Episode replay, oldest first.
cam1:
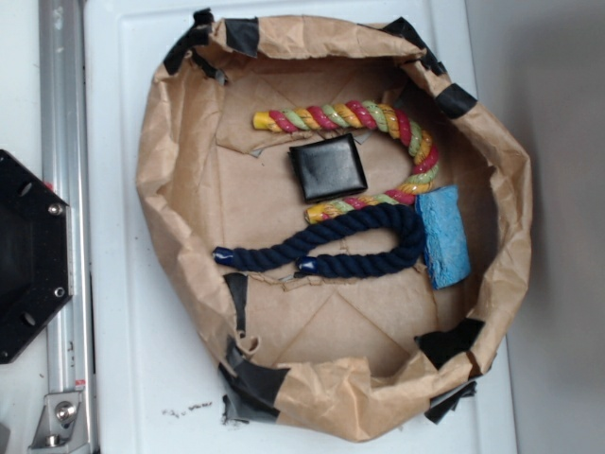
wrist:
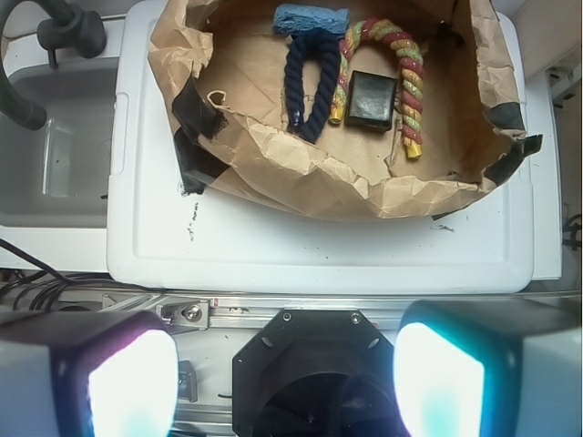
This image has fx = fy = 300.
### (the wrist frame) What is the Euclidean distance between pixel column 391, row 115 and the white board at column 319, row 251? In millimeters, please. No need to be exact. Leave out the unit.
146

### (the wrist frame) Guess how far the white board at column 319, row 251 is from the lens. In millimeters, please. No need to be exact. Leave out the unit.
292

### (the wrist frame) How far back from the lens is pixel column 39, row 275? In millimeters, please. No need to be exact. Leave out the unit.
311

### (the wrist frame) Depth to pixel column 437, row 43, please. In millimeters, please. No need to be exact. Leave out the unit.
285

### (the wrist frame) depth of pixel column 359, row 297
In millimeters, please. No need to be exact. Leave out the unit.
292

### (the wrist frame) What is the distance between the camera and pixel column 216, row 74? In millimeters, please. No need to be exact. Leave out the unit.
295

